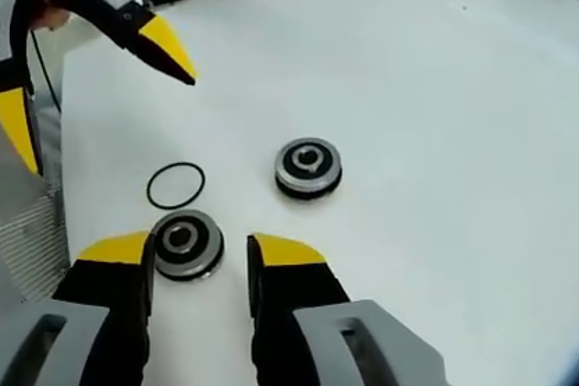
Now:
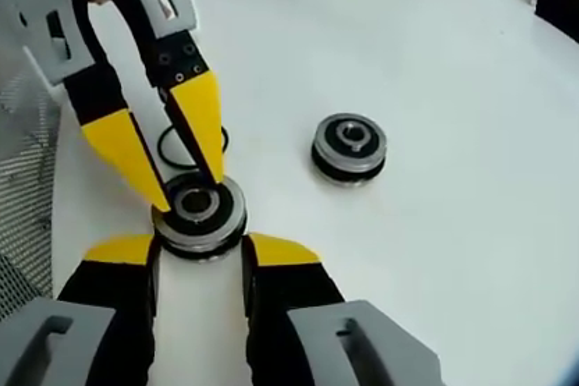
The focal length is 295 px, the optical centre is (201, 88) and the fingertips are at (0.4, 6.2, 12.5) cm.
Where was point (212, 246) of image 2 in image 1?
[196, 270]
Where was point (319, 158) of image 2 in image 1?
[281, 184]
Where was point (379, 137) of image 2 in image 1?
[332, 155]
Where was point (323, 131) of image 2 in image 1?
[281, 160]
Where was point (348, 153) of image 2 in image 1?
[305, 176]
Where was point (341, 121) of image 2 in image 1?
[296, 148]
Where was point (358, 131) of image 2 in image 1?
[312, 154]
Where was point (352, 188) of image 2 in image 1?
[316, 203]
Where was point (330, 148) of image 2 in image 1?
[289, 175]
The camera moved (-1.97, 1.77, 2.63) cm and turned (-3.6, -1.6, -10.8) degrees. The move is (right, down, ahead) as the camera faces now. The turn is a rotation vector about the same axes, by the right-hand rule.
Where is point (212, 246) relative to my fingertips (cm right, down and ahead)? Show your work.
In image 1: (196, 270)
Lens distortion: too large to triangulate
Depth by eye ≈ 10.7 cm
Right of the camera ≈ 0.4 cm
Down from the camera ≈ 6.4 cm
From the fingertips = (right, down, depth) − fingertips = (0.4, 6.4, 10.7) − (0.4, 6.2, 12.5) = (0.0, 0.2, -1.8) cm
Would closing now pinch that exact spot? yes
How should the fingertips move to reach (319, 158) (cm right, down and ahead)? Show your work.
In image 1: (281, 184)
Lens distortion: too large to triangulate
Depth by eye ≈ 14.1 cm
Right of the camera ≈ 6.1 cm
Down from the camera ≈ 3.6 cm
From the fingertips = (right, down, depth) − fingertips = (6.1, 3.6, 14.1) − (0.4, 6.2, 12.5) = (5.7, -2.6, 1.6) cm
Would closing now pinch that exact spot? no
